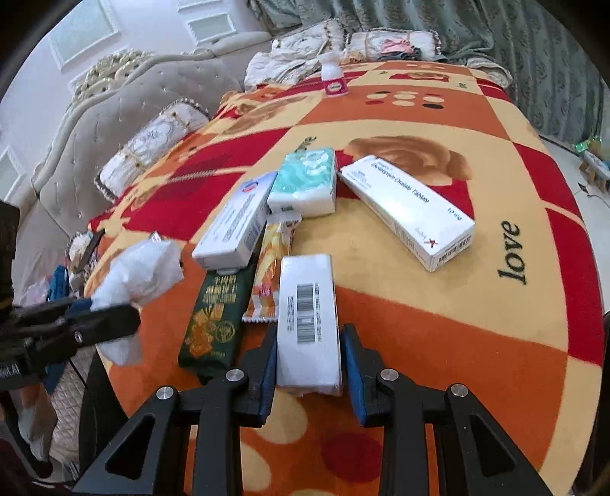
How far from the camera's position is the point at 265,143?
32.2 cm

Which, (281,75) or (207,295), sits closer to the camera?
(207,295)

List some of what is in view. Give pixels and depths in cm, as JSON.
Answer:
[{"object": "teal tissue pack", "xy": [305, 183], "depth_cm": 17.7}, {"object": "long white tablet box", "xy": [236, 221], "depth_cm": 16.9}, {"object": "dark green packet", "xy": [214, 317], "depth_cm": 14.6}, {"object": "small white barcoded box", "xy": [307, 317], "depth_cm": 10.7}, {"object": "orange wrapper", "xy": [271, 267], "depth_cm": 14.9}]

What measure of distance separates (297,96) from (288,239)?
1.678 feet

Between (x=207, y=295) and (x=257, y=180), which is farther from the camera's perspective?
(x=257, y=180)

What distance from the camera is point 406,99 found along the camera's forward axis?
301 millimetres

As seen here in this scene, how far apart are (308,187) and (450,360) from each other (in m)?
0.152

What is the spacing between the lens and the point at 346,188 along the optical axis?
0.196m

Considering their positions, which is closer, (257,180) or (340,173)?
(340,173)

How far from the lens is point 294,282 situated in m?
0.120

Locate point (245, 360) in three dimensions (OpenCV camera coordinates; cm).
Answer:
(-2.4, 3.5, 8.5)

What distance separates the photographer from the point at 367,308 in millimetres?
132

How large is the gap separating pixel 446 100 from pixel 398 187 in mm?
325

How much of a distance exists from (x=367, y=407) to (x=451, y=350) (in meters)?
0.068

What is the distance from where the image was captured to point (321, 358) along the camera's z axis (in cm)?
9.4

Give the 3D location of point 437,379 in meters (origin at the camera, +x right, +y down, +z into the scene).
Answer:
(0.066, 0.055, 0.097)

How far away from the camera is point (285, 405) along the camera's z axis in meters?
0.113

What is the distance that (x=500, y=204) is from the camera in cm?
13.9
